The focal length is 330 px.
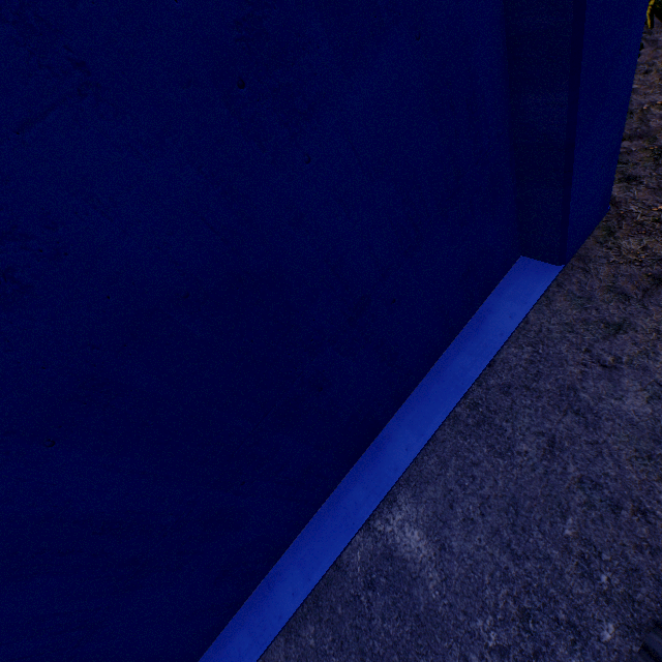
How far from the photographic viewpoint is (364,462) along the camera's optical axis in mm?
3959

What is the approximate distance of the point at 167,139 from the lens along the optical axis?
147cm

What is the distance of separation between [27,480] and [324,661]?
326 cm

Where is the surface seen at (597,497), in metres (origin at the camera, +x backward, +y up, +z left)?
(-2.88, -1.45, -2.32)

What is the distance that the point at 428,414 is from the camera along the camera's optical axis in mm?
3875

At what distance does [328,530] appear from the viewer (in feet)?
12.4

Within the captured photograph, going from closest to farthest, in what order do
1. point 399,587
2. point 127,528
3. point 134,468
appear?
point 134,468
point 127,528
point 399,587

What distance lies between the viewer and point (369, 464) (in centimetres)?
392

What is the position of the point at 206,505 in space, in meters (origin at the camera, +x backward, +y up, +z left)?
(-2.69, -1.42, 1.01)

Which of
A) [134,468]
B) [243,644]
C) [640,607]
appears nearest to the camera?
[134,468]

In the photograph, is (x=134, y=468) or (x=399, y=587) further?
(x=399, y=587)

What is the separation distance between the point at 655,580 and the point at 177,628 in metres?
4.13

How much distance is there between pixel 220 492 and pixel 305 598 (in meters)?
1.86

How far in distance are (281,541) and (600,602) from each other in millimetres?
2905

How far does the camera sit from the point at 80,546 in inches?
83.8

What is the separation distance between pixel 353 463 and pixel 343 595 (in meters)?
1.27

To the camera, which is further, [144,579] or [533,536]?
[533,536]

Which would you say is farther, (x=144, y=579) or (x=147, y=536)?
(x=144, y=579)

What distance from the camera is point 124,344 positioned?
175 cm

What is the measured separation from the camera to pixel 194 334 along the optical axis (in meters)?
1.97

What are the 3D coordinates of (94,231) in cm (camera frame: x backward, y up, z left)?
(-146, 44, 104)

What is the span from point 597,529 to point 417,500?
1525 millimetres

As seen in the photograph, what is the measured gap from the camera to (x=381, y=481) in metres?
3.77
